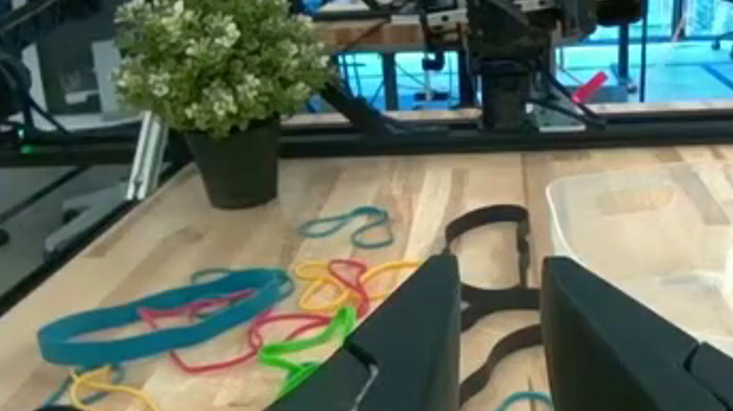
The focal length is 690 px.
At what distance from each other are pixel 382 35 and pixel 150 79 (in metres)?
1.25

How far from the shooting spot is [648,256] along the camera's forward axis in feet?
1.62

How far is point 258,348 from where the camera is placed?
0.44 m

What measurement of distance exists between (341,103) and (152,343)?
405 mm

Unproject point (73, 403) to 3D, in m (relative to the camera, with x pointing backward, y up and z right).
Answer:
(-0.411, -0.110, -0.161)

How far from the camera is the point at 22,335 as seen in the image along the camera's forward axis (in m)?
0.49

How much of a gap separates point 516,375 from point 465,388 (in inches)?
1.25

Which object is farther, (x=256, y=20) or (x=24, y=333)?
(x=256, y=20)

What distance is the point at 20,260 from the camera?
273.7 centimetres

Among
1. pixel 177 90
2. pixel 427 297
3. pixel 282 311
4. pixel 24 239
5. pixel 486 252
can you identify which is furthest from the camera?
pixel 24 239

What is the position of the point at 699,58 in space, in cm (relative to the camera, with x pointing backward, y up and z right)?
(-379.8, 85.2, 193.5)

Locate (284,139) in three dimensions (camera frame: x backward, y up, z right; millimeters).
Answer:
(-798, 75, -90)

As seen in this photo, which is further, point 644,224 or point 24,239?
point 24,239

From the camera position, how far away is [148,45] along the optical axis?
582mm

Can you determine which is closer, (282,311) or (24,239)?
(282,311)

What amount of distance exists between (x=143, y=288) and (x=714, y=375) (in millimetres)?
507

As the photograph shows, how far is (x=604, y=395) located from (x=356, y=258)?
0.47 metres

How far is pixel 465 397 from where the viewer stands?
37.2 cm

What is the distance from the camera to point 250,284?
0.51 meters

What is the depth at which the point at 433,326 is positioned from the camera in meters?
0.08

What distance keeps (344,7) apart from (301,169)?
1.42m

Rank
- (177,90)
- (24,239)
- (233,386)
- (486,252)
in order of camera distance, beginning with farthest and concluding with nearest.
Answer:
(24,239) → (177,90) → (486,252) → (233,386)

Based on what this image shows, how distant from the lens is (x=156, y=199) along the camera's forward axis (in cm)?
71.5
